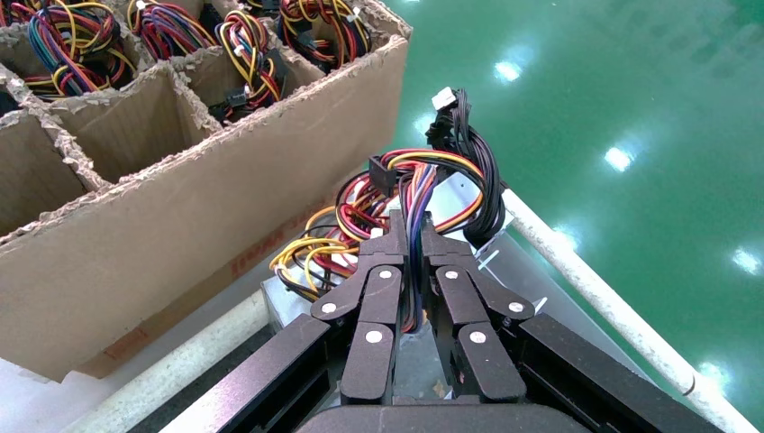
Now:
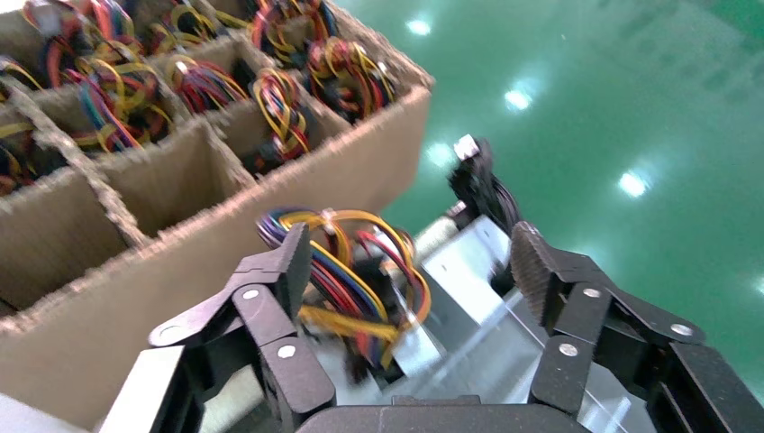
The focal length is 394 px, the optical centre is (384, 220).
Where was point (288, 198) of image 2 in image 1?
[256, 143]
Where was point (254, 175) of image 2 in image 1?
[222, 122]
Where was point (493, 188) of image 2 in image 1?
[469, 138]
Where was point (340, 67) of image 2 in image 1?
[312, 11]
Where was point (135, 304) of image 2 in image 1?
[94, 249]
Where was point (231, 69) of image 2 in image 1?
[197, 12]
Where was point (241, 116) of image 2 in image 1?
[207, 62]
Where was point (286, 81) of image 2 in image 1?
[253, 23]
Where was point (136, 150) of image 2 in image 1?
[93, 93]
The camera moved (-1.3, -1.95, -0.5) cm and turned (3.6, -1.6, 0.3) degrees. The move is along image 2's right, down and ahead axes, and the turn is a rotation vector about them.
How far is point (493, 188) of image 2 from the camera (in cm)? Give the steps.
Match in image 1: (469, 138)
Lens distortion: small
Without the rotation = (469, 138) rotated by (-3.6, 1.6, -0.3) degrees = (479, 163)
Parallax in y = 163 − 188 = -25 px
Pixels from centre = 163 − 220 = -57 px
Depth = (focal length × move down − pixels from centre × move ahead) ÷ parallax = (394 × (-1.95) − (-57) × (-0.5)) ÷ (-25) = (-768.3 − 28.5) ÷ (-25) = -796.8 ÷ (-25) = 31.9 cm
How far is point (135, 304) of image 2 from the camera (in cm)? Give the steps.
Match in image 1: (94, 249)
Lens distortion: small
Without the rotation = (94, 249) rotated by (-3.6, 1.6, -0.3) degrees = (109, 275)
Parallax in y = 275 − 304 = -29 px
Pixels from centre = 275 − 220 = 55 px
Depth = (focal length × move down − pixels from centre × move ahead) ÷ parallax = (394 × (-1.95) − 55 × (-0.5)) ÷ (-29) = (-768.3 − (-27.5)) ÷ (-29) = -740.8 ÷ (-29) = 25.5 cm
